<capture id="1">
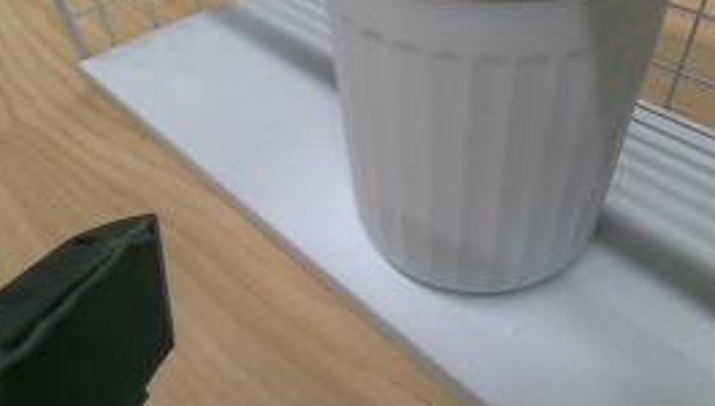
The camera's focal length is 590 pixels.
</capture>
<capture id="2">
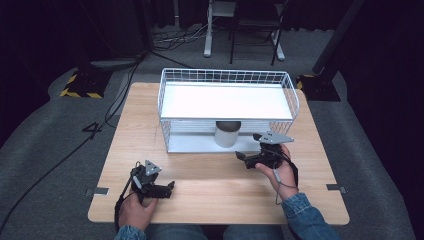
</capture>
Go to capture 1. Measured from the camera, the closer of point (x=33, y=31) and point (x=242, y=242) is point (x=242, y=242).
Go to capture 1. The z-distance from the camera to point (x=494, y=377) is 16.6 cm.
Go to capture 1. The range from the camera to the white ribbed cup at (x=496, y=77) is 12.4 cm.
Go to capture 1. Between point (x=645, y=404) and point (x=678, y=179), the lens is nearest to point (x=645, y=404).
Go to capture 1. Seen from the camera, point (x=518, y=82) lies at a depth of 12.5 cm.
